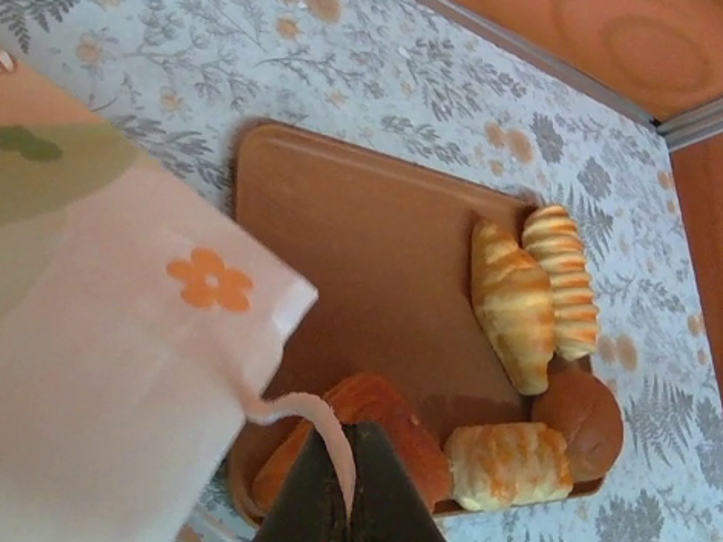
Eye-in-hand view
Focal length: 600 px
[request] How should I move, left or right, to get my gripper in line with the brown board at pixel (374, 225)? Reply in plain English.
[reply] To reach the brown board at pixel (374, 225), the hand has to go right.
[request] I need the approach-axis distance from the fingertips to the brown board at pixel (374, 225). Round it. Reply in plain English.
[reply] Looking down the gripper's axis, the fingertips are behind the brown board at pixel (374, 225) by 14in.
